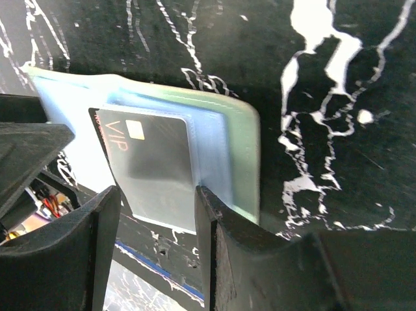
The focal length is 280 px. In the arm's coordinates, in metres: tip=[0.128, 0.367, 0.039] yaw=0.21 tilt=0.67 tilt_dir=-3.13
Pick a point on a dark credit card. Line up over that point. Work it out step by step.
Dark credit card: at (153, 162)
Spot straight below the gripper: (165, 181)
Gap right in the image ≈ -0.007 m
Gap up in the image ≈ 0.012 m
Image right, in the arm's axes = (cos(yaw), sin(yaw)) = (cos(0.21), sin(0.21)) = (0.978, 0.208)
Image up, in the arm's axes = (-sin(yaw), cos(yaw)) = (-0.208, 0.978)
Move = gap right · image right + gap up · image up = -0.007 · (0.978, 0.208) + 0.012 · (-0.208, 0.978) = (-0.009, 0.010) m
Goal = tip + move = (0.128, 0.367) + (-0.009, 0.010) = (0.119, 0.377) m
Length of the move = √((-0.009)² + 0.010²) = 0.013 m
Lined up already (within 0.02 m)? 0.013 < 0.02, so yes
